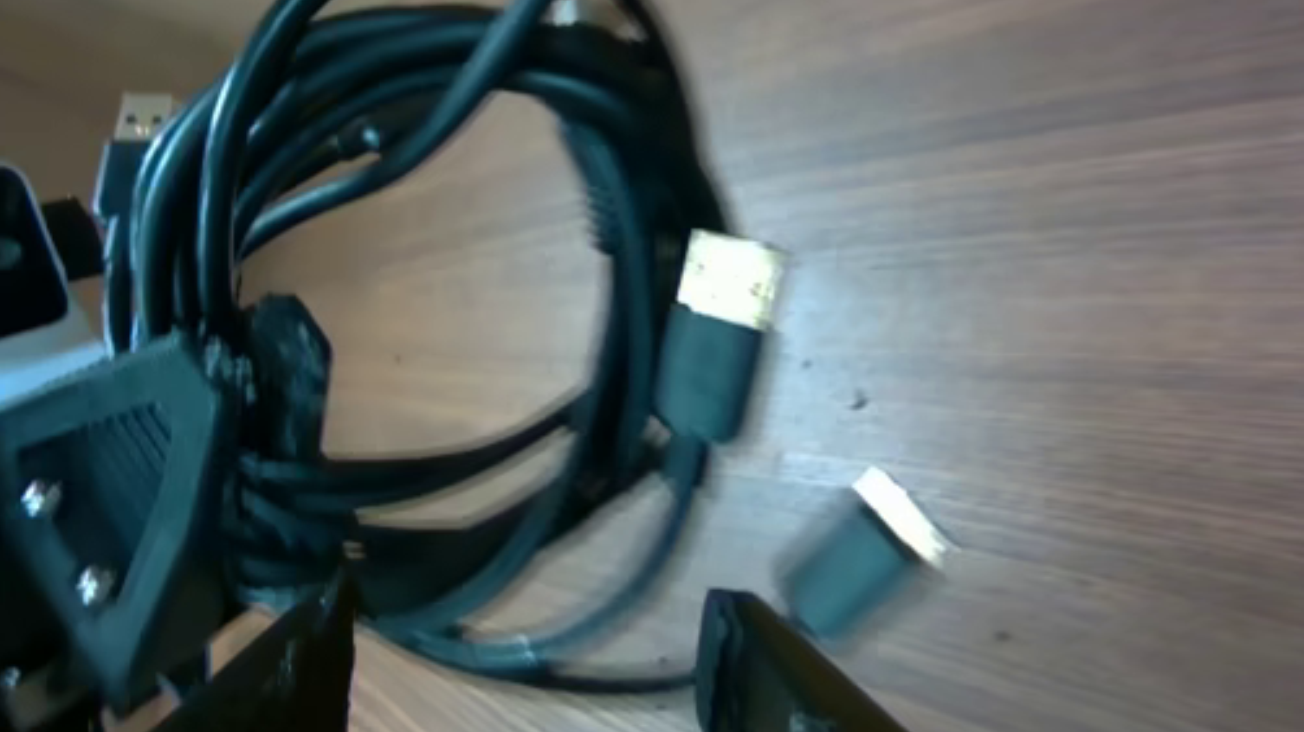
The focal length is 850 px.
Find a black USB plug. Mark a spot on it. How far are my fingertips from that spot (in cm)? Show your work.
Where the fingertips would meet: pixel (535, 628), depth ≈ 9.5 cm
Black USB plug: pixel (733, 268), depth ≈ 13.7 cm
Ahead = object depth - fingertip depth = 13.7 - 9.5 = 4.2 cm
Right of the fingertips ≈ 3.2 cm
Down from the fingertips ≈ -4.3 cm
Straight-line distance = √(ahead² + right² + down²) = √(4.2² + 3.2² + (-4.3)²) = 6.8 cm
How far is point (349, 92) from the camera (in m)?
0.136
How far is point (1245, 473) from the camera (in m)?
0.271
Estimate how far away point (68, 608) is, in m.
0.166
